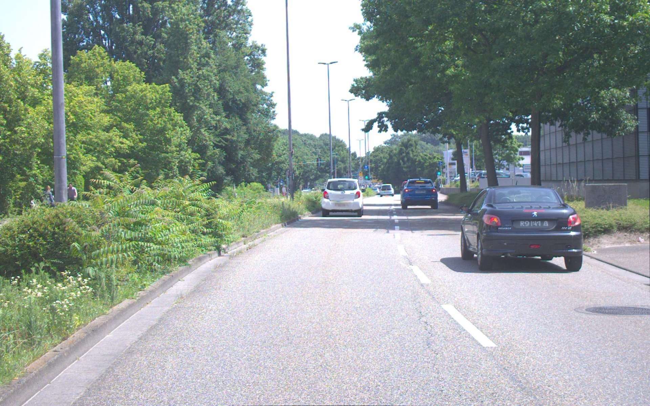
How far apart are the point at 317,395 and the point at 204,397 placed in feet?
2.63

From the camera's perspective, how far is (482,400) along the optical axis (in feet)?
26.6

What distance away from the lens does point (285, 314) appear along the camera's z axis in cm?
1309

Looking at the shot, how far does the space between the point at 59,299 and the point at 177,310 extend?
2.20 m

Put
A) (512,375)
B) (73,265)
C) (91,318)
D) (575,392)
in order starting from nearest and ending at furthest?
(575,392)
(512,375)
(91,318)
(73,265)

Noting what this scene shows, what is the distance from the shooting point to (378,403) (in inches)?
315

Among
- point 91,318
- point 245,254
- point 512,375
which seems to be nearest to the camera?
point 512,375

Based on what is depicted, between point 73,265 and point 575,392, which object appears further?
point 73,265

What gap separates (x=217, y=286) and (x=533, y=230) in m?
4.79

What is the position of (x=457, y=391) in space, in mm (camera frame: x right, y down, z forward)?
(974, 1389, 8404)

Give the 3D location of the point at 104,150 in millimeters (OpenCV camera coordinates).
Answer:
(-13294, -2959, 70533)

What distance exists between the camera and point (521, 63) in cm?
3545

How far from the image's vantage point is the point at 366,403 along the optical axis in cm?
798

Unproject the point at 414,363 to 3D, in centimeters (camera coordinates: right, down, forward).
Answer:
(76, 136, 962)

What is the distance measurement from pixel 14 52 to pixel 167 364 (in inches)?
1765

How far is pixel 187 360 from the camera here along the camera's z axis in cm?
974

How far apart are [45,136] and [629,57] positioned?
2726cm

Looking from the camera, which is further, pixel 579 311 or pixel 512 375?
pixel 579 311

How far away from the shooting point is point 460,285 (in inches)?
655

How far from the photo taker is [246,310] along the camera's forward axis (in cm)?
1364

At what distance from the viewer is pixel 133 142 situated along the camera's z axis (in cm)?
7078

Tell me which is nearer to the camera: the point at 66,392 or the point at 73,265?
the point at 66,392

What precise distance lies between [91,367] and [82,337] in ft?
2.78
